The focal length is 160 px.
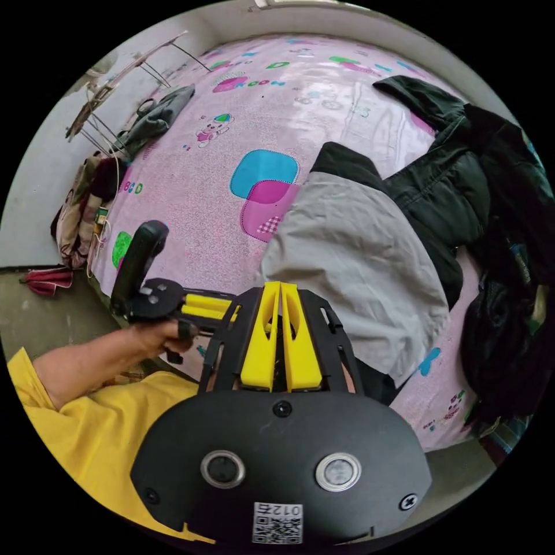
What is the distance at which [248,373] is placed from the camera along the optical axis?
0.197 feet

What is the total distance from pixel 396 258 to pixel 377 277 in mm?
34

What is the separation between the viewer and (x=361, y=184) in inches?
6.63

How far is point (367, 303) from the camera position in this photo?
0.171m

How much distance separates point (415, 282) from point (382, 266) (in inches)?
2.01

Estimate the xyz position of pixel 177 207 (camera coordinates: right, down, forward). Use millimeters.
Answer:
(-218, -165, 286)

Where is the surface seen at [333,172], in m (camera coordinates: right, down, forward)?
(0.074, -0.148, 0.179)

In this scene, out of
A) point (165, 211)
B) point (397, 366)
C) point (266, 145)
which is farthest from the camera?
point (165, 211)

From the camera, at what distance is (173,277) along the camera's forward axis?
0.289 meters

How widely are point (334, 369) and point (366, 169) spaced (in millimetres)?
249

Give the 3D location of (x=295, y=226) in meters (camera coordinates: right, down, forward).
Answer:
(0.022, -0.072, 0.193)

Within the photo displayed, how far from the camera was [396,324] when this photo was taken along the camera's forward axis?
164 mm

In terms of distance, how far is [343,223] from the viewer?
175 mm

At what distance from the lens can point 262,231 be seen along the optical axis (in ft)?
0.831

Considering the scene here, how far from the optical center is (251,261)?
0.258m

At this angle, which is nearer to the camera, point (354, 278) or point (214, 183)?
point (354, 278)

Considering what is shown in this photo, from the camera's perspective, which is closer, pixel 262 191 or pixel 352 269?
pixel 352 269

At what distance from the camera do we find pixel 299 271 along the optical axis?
0.619 feet

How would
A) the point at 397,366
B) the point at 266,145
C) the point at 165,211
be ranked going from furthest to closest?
the point at 165,211 > the point at 266,145 > the point at 397,366

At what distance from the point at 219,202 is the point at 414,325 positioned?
0.365 meters

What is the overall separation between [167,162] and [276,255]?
0.416 metres

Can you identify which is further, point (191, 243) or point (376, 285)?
point (191, 243)

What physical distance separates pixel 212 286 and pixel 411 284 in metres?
0.304
